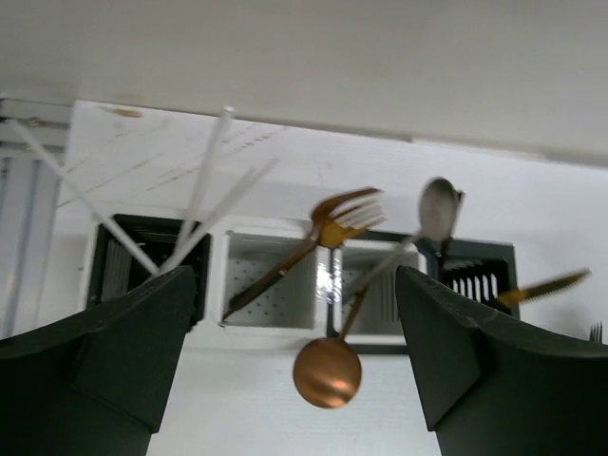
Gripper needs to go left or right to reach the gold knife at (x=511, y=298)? Right
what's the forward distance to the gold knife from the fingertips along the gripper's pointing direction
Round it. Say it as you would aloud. Eight centimetres
